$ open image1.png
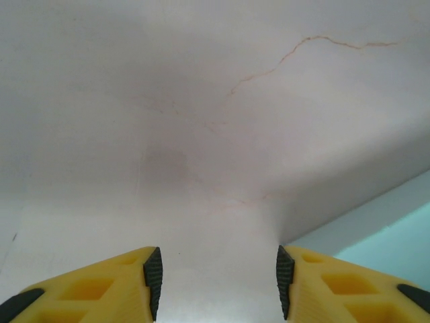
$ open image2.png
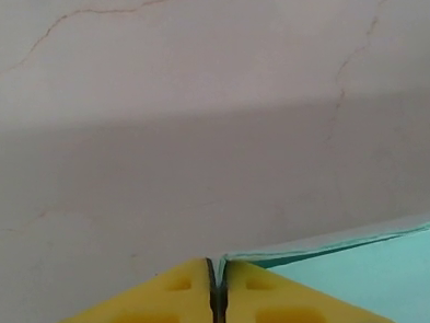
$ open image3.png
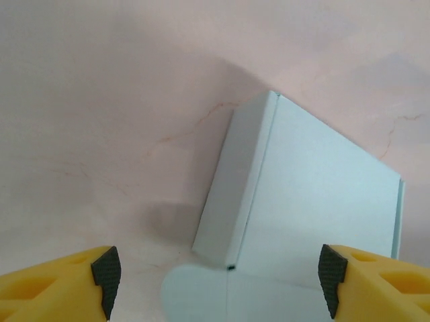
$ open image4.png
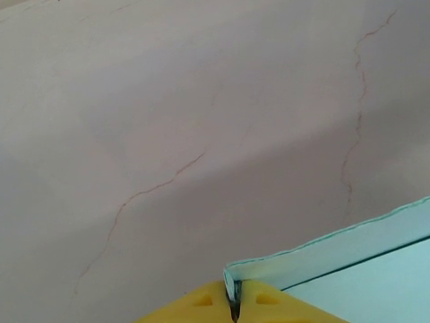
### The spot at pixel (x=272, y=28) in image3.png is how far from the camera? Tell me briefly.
The camera is 0.214 m from the spot at pixel (x=272, y=28) in image3.png.

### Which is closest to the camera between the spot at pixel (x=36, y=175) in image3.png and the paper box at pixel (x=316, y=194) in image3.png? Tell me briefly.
The spot at pixel (x=36, y=175) in image3.png.

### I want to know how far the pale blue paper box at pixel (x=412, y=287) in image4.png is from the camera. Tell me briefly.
Maybe 0.156 m.

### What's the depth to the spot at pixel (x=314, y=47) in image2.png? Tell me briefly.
0.249 m.

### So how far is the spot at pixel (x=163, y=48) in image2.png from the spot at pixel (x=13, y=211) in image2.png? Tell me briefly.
Approximately 0.109 m.

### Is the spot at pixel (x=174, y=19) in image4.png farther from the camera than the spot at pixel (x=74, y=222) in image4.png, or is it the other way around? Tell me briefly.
That would be the spot at pixel (x=174, y=19) in image4.png.

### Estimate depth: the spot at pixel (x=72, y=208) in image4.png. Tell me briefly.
It's roughly 0.256 m from the lens.

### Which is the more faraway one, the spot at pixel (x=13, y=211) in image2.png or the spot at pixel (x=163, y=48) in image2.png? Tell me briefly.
The spot at pixel (x=163, y=48) in image2.png, it's more distant.

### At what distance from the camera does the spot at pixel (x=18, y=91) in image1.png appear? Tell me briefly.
Depth: 0.134 m.

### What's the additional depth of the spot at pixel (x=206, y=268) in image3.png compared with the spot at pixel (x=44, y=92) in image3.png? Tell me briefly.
Close to 0.035 m.

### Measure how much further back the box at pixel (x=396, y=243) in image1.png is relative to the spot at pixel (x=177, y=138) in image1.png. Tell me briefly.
Depth difference is 0.025 m.

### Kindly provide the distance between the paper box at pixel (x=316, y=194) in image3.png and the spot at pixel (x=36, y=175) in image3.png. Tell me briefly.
About 0.155 m.

